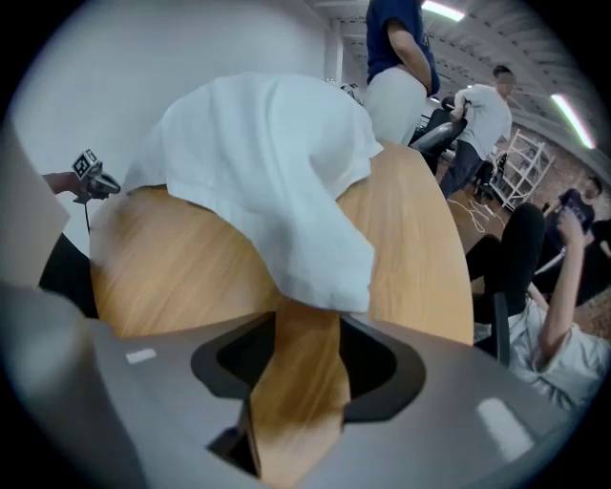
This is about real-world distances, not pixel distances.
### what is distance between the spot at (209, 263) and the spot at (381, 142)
22.7 inches

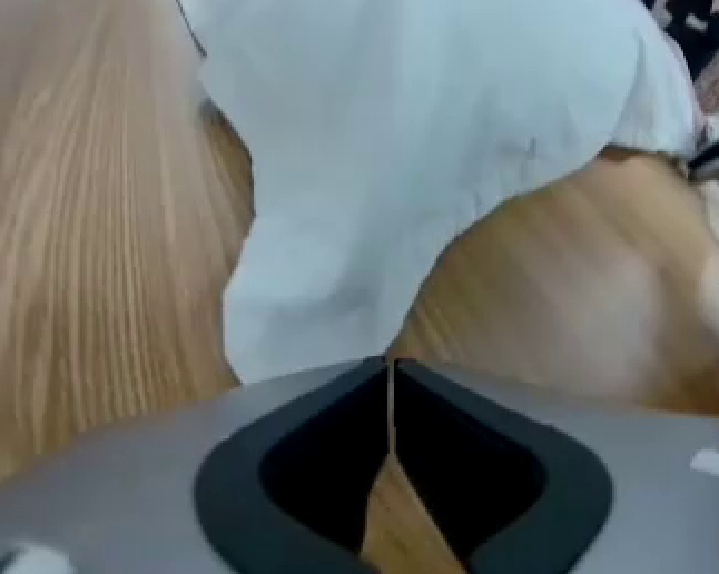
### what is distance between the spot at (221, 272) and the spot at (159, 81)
6.3 inches

